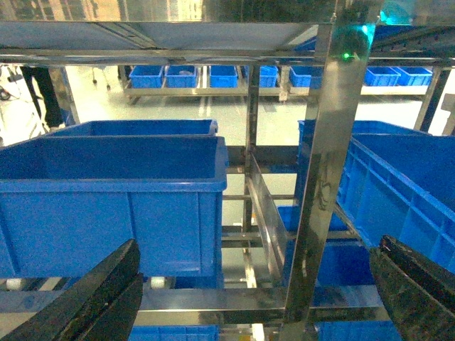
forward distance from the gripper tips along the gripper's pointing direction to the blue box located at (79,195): 264 millimetres
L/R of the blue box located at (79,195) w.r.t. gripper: Left
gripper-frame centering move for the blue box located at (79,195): Left 227 millimetres, then down 158 millimetres
